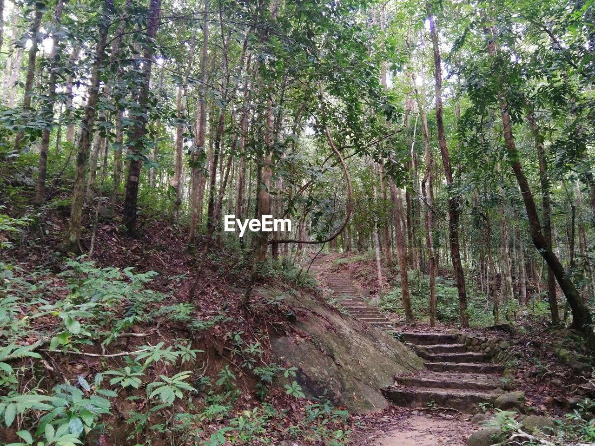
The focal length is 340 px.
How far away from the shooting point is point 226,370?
457 cm

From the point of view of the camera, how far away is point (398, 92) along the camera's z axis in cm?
1400

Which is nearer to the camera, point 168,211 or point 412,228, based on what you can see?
point 168,211

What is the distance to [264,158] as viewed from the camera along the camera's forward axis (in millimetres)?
6258

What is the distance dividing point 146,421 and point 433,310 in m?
9.88

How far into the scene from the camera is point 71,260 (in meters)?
4.37

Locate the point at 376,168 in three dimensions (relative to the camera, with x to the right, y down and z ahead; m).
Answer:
(3.31, -2.29, 14.45)

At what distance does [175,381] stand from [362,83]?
448cm

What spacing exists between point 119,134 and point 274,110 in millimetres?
5078

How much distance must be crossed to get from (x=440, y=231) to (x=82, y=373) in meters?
14.3

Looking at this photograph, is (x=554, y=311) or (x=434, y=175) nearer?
(x=554, y=311)

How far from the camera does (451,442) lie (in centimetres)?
507

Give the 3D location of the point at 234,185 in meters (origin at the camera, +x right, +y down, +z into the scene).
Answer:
(-3.02, -1.82, 16.52)

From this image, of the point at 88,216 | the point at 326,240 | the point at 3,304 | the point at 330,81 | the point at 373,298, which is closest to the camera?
the point at 3,304

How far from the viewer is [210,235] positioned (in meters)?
5.28

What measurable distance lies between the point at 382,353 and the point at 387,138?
5219mm

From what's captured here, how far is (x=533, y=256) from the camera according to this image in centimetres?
1697

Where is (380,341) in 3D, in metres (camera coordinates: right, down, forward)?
(2.08, 3.00, 8.70)

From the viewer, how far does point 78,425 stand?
6.72 feet

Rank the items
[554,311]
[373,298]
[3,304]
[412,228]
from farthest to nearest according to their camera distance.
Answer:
1. [412,228]
2. [373,298]
3. [554,311]
4. [3,304]

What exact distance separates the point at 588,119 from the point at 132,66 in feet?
24.9

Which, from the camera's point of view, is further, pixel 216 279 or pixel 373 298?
pixel 373 298

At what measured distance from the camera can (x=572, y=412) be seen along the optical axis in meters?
5.67
